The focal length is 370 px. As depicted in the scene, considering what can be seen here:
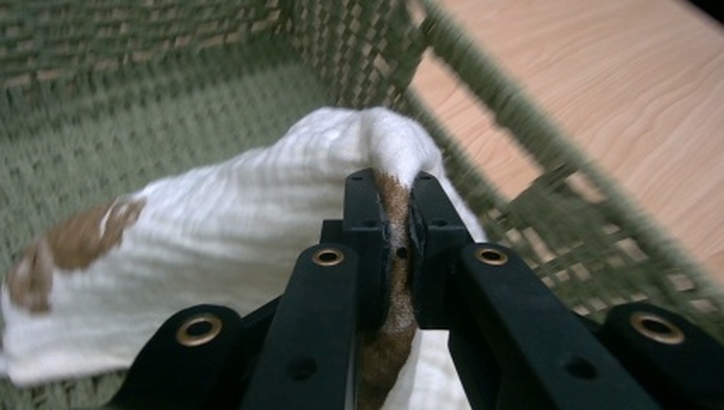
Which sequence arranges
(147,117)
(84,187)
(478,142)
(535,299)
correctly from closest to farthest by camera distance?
(535,299)
(84,187)
(147,117)
(478,142)

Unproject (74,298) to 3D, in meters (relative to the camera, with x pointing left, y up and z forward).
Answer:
(0.130, -0.042, 0.166)

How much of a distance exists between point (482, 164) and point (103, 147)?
254 millimetres

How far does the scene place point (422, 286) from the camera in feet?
0.274

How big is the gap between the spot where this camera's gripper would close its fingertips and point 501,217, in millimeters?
83

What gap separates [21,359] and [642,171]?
425mm

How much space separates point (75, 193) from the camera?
0.203 metres

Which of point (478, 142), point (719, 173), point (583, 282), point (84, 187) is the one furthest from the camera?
point (719, 173)

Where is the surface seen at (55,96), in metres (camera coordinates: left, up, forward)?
(0.193, 0.068, 0.231)

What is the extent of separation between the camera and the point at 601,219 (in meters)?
0.132

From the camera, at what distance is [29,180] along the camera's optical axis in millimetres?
202

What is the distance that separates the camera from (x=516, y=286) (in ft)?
0.215

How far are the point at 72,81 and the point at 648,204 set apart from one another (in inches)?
16.84

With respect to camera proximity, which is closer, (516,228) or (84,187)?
(516,228)

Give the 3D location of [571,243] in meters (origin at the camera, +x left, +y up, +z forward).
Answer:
(-0.084, -0.015, 0.147)

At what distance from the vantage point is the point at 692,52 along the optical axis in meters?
0.433

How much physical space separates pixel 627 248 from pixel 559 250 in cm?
2.7

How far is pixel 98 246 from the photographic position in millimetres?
168

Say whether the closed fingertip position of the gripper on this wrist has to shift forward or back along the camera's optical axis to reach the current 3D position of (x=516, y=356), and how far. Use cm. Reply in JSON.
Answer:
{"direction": "back", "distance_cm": 5.9}

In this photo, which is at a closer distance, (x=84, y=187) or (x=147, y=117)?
(x=84, y=187)

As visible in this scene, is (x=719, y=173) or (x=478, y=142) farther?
(x=719, y=173)

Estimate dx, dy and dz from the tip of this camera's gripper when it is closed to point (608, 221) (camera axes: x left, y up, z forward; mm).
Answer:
(-77, -4, 19)

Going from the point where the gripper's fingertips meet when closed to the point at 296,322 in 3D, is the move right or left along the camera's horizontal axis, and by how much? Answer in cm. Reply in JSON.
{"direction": "left", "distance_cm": 2.0}

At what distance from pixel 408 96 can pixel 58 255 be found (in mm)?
185

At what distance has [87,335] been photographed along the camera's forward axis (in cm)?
16.5

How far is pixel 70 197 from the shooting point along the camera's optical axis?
20.1 centimetres

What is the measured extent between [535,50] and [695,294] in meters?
0.323
